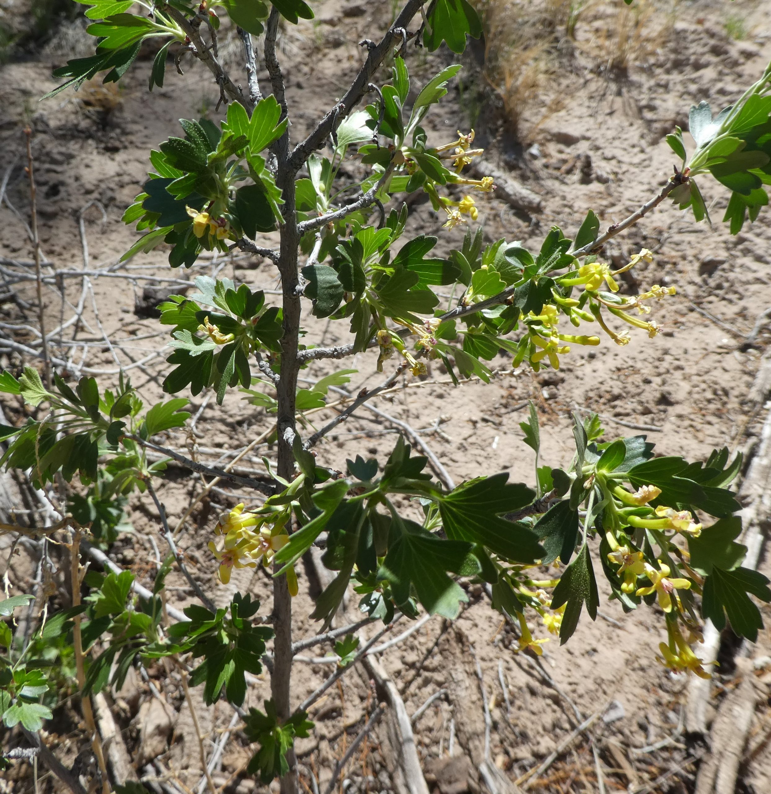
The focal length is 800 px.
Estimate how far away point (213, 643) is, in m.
0.36
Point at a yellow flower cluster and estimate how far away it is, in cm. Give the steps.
Location: (251, 541)
Edges: (214, 533), (282, 547)
Apparent span = sqrt((282 - 214)^2 + (547 - 533)^2) = 69 px
Actual span ≈ 2.7 cm
Distance from the camera = focal length * actual span / apparent span = 800 * 2.7 / 69 = 31.3 cm
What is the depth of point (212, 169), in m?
0.29
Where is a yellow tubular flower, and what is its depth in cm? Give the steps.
Location: (680, 654)
Edges: (667, 625), (705, 678)
Apparent span = sqrt((705 - 667)^2 + (678 - 625)^2) = 65 px
Actual span ≈ 2.6 cm
Distance from the camera = focal length * actual span / apparent span = 800 * 2.6 / 65 = 32.0 cm
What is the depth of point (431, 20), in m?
0.32
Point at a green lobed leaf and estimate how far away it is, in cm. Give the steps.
Location: (486, 519)
Edges: (450, 491), (542, 549)
Apparent span = sqrt((542 - 450)^2 + (549 - 491)^2) = 109 px
Actual span ≈ 3.9 cm
Distance from the camera = focal length * actual span / apparent span = 800 * 3.9 / 109 = 28.6 cm
